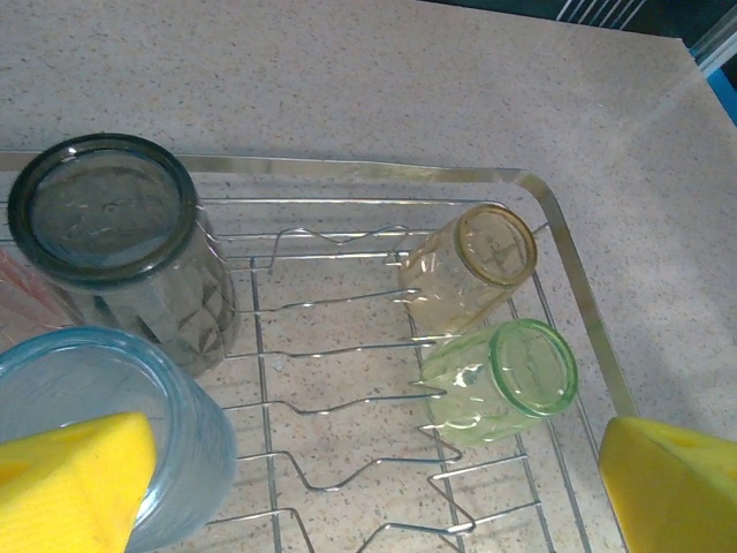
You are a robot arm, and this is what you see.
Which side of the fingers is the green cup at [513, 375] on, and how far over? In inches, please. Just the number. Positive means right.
+2.9

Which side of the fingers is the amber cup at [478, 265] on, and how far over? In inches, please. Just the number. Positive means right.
+2.4

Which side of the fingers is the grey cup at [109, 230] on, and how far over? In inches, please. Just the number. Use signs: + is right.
-3.6

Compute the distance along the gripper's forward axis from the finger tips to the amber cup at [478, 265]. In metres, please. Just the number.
0.171

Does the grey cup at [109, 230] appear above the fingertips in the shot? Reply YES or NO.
YES.

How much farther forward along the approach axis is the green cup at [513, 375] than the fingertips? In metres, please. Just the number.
0.125

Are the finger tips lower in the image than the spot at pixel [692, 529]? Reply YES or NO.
NO.

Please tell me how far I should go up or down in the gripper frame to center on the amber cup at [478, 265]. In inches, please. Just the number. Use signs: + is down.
+1.6

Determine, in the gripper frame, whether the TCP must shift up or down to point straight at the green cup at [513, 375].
down

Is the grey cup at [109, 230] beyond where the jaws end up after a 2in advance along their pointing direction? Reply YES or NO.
YES.

